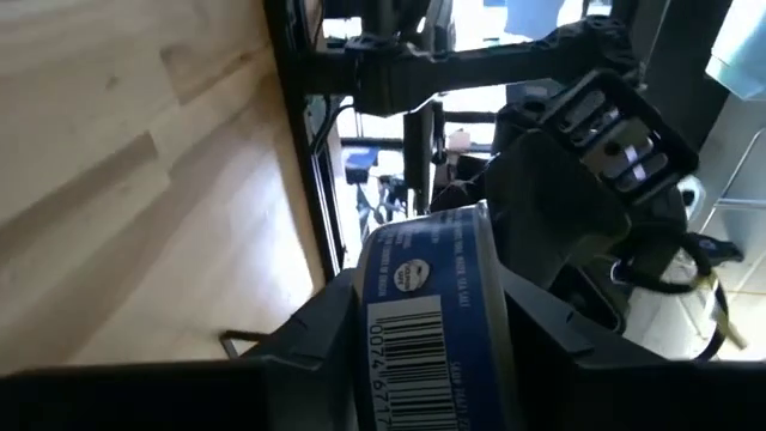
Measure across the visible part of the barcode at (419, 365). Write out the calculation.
True span ≈ 1.5 cm
Edges: (370, 372), (447, 362)
Span in pixels = sqrt((447 - 370)^2 + (372 - 362)^2) = 78 px
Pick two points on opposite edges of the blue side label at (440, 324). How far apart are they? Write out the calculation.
True span ≈ 2.5 cm
Edges: (364, 335), (486, 318)
Span in pixels = sqrt((486 - 364)^2 + (335 - 318)^2) = 123 px
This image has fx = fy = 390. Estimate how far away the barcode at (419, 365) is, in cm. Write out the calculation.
Distance = focal length * true span / span in pixels = 390 * 1.5 / 78 = 7.5 cm
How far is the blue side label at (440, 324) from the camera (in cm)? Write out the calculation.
Distance = focal length * true span / span in pixels = 390 * 2.5 / 123 = 7.9 cm
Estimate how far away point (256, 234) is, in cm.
41.3
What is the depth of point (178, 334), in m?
0.305
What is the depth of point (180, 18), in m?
0.290
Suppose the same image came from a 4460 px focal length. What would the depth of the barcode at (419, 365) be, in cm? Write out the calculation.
Distance = focal length * true span / span in pixels = 4460 * 1.5 / 78 = 85.8 cm
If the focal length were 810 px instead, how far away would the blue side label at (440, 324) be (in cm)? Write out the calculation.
Distance = focal length * true span / span in pixels = 810 * 2.5 / 123 = 16.5 cm
